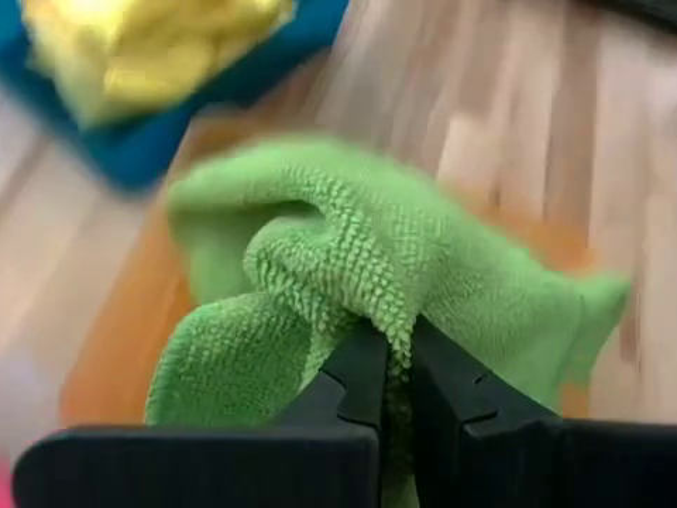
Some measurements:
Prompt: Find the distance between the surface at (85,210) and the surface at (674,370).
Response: 43.3 cm

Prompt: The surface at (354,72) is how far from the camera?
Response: 38.8 cm

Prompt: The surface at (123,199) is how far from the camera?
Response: 31.6 cm

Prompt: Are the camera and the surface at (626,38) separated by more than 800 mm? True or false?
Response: False

